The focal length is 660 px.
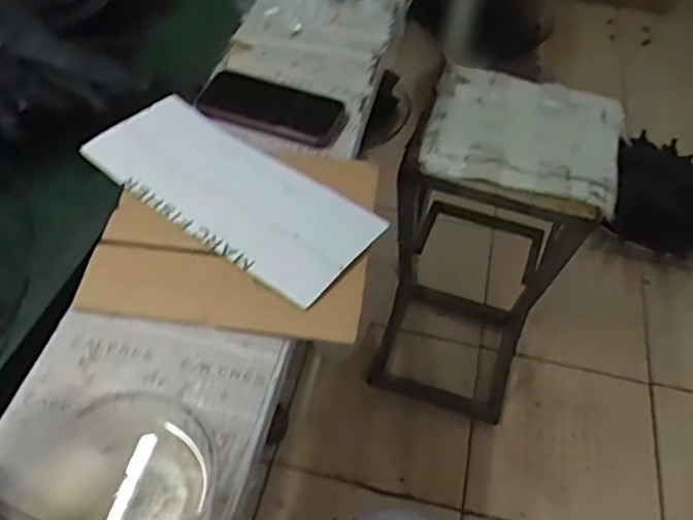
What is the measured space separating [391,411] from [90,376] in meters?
0.992

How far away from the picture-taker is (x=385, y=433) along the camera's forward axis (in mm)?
1409

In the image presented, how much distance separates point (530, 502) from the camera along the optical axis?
4.391 ft

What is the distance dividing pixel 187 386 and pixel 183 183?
22.1 centimetres

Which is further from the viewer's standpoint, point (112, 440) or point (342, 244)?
point (342, 244)

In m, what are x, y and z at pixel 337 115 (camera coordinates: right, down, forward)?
(-0.010, -0.166, 0.754)

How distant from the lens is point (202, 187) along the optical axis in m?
0.656

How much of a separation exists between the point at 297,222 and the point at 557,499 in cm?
101.3

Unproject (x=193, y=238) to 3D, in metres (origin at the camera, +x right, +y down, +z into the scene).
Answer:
(-0.143, -0.020, 0.613)

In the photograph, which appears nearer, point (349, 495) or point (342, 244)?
point (342, 244)

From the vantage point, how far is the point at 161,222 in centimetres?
62.5

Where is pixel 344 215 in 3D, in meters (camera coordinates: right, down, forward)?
(-0.001, -0.042, 0.620)

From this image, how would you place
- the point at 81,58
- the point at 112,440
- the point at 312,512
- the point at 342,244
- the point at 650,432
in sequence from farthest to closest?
the point at 650,432 → the point at 312,512 → the point at 81,58 → the point at 342,244 → the point at 112,440

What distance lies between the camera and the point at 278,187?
640 mm

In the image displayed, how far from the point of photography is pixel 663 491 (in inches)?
52.26

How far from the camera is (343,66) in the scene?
0.845 meters

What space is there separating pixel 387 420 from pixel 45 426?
1.014m

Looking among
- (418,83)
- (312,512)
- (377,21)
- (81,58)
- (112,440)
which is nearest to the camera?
(112,440)

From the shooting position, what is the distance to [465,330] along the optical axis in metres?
1.538

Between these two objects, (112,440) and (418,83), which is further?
(418,83)

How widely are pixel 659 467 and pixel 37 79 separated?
1.342 metres

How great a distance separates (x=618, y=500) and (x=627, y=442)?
135 millimetres

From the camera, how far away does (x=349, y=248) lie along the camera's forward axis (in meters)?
0.607
